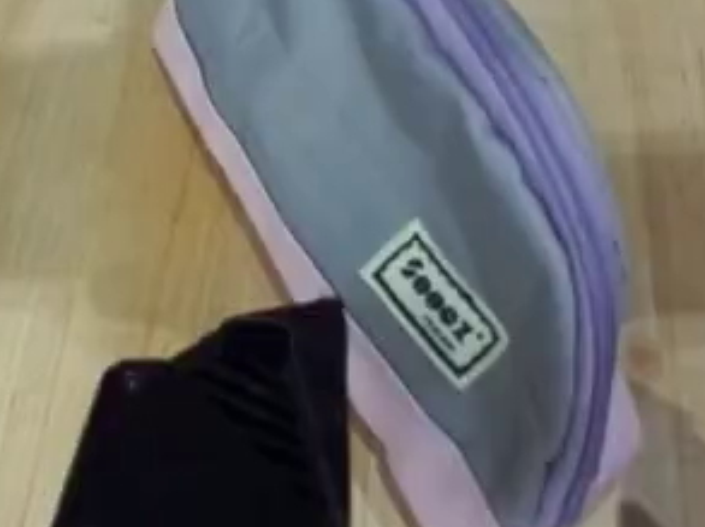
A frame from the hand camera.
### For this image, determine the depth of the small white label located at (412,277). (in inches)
Roughly 8.5 in

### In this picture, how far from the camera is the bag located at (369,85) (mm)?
Roughly 218 mm

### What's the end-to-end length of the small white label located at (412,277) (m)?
Roughly 0.039 m

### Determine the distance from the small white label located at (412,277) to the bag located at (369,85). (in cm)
Roughly 4.9 cm

